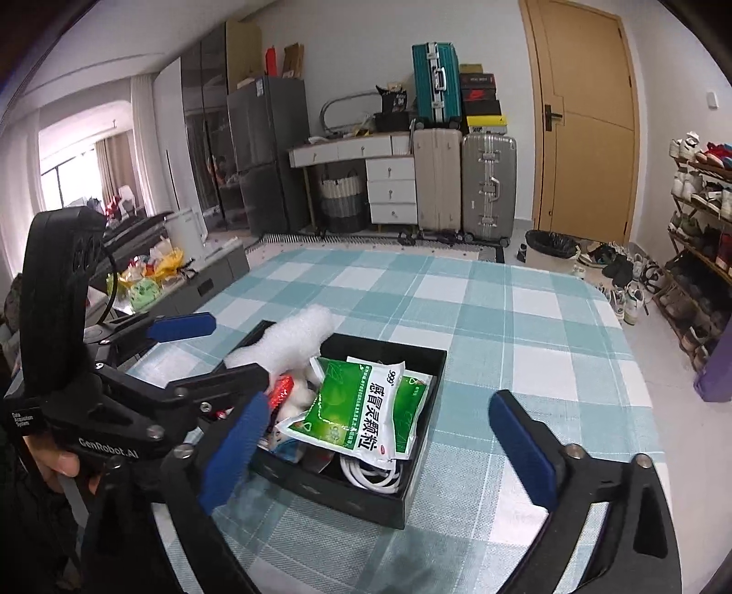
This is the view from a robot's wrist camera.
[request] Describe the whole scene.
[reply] A table with a blue-and-white checked cloth stands in a home interior, holding a box of assorted items, while a second gripper device is held at the left. Behind it are a dark fridge, a white desk with drawers, stacked suitcases and a wooden door. Shoes fill a rack on the right and lie on the floor near the door.
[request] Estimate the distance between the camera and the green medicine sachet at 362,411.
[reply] 6.3in
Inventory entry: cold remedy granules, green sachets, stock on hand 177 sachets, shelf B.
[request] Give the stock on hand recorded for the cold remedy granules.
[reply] 177 sachets
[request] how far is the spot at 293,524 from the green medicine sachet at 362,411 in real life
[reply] 4.5in
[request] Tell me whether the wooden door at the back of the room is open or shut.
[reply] It is shut.
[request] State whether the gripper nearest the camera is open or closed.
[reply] The gripper is open, with a wide gap between its two jaws.
